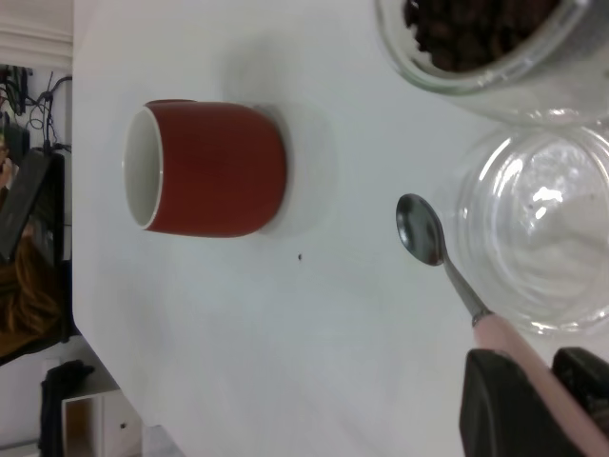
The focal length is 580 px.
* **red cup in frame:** yes
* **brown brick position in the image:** not in frame
